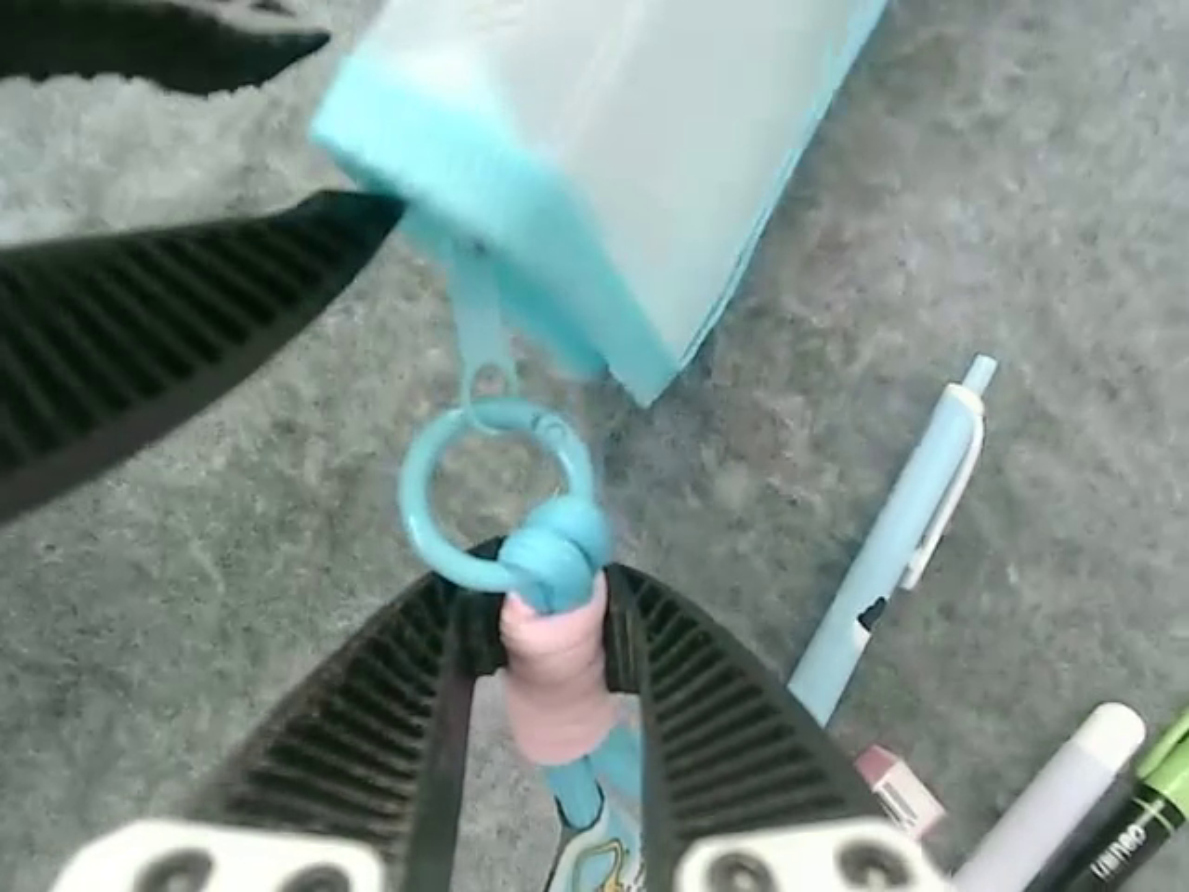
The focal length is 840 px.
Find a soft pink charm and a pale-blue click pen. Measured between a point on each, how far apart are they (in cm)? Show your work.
Soft pink charm: at (552, 679), depth: about 12.3 cm
Pale-blue click pen: at (892, 558), depth: about 19.8 cm
Offset across the image: about 7.5 cm
Depth offset = 19.8 - 12.3 = 7.5 cm
Total distance = sqrt(offset across the image^2 + depth offset^2) = sqrt(7.5^2 + 7.5^2) = 10.6 cm
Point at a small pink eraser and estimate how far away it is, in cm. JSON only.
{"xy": [900, 788], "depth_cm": 18.5}
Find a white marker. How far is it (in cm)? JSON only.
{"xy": [1052, 803], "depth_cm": 19.8}
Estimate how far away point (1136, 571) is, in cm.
20.6
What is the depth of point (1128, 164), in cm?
21.4
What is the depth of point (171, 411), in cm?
10.0
